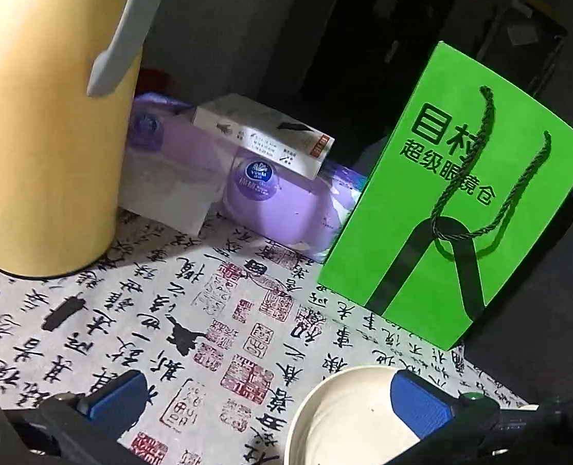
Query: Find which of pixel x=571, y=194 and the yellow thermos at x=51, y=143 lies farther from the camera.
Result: pixel x=571, y=194
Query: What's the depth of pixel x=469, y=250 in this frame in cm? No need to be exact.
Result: 35
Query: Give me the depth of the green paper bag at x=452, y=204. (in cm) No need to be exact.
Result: 34
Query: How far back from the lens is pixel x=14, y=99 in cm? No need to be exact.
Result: 19
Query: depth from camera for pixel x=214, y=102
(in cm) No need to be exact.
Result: 39
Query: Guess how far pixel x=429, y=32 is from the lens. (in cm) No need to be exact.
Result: 382
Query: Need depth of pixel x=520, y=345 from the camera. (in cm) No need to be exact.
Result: 37
